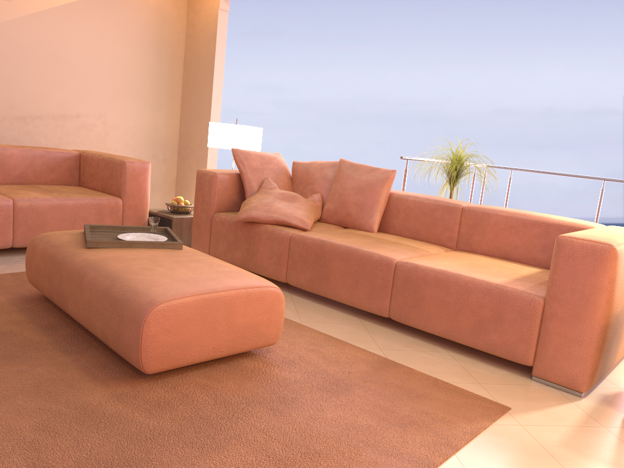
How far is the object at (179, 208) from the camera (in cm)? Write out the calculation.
Edge pixels: (165, 203), (193, 207)
Actual span ≈ 23.4 cm
Apparent span = √((193 − 165)² + (207 − 203)²) = 28 px
Focal length ≈ 540 px
Depth = focal length × actual span ÷ apparent span = 540 × 23.4 ÷ 28 = 451.3 cm
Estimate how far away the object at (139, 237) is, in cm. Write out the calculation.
Edge pixels: (117, 236), (167, 237)
Actual span ≈ 24.9 cm
Apparent span = √((167 − 117)² + (237 − 236)²) = 50 px
Depth = focal length × actual span ÷ apparent span = 540 × 24.9 ÷ 50 = 268.9 cm
